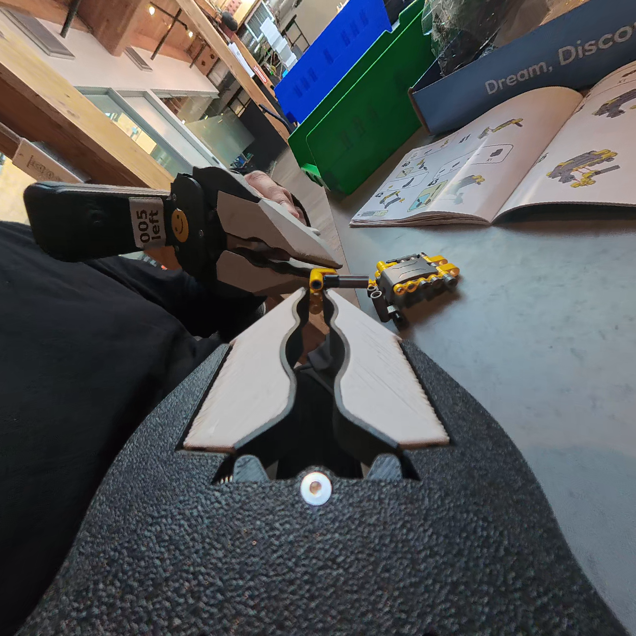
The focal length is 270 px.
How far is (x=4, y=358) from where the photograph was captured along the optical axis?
0.570ft

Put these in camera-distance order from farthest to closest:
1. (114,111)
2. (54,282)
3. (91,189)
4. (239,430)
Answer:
(114,111), (54,282), (91,189), (239,430)

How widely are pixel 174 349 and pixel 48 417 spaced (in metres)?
0.116

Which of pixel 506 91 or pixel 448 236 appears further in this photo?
pixel 506 91

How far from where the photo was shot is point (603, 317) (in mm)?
121

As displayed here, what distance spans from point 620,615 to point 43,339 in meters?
0.323

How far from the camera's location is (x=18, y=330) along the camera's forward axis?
7.52 inches

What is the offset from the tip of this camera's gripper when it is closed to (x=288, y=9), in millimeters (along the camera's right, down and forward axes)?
(-516, -5355, 4495)

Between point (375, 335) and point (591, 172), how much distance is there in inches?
6.51

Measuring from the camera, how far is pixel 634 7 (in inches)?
6.46

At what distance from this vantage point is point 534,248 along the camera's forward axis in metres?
0.162

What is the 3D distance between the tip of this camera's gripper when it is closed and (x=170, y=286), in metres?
0.299

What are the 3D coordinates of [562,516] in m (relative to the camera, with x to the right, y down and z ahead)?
(0.088, 0.071, 0.096)

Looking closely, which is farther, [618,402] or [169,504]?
[618,402]

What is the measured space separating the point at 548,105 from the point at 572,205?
10.9 centimetres

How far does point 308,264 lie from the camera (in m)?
0.166

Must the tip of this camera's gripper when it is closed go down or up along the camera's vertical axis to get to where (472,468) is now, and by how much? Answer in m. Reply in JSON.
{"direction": "down", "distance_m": 0.047}

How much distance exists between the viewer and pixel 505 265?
16.9 centimetres

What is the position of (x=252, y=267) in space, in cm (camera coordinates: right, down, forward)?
(-4.4, -3.4, 17.9)

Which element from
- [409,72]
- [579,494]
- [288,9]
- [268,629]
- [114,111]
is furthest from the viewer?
[288,9]

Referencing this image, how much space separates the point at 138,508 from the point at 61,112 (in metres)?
0.891

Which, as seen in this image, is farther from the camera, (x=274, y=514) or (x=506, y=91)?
(x=506, y=91)

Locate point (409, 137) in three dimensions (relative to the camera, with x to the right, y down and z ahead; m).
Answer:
(0.134, -0.264, 0.391)

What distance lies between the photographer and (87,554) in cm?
4.6

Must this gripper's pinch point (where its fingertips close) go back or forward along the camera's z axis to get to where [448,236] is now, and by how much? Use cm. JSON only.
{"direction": "forward", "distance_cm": 6.6}

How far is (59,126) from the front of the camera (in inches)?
23.19

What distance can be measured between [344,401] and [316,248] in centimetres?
9.9
